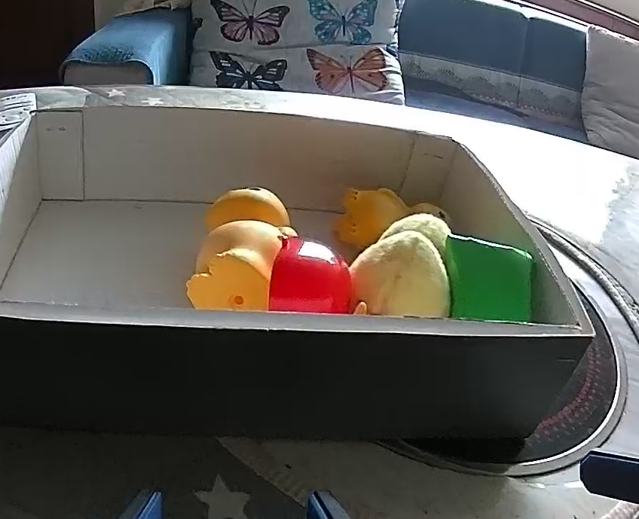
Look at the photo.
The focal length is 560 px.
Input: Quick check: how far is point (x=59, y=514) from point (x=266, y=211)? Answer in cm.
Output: 17.5
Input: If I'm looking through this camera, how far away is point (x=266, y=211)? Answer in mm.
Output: 285
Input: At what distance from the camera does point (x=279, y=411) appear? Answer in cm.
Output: 21.6
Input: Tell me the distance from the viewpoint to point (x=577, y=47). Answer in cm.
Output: 179.1
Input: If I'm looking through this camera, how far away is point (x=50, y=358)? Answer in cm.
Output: 18.2
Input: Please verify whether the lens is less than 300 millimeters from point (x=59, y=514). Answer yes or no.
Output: yes
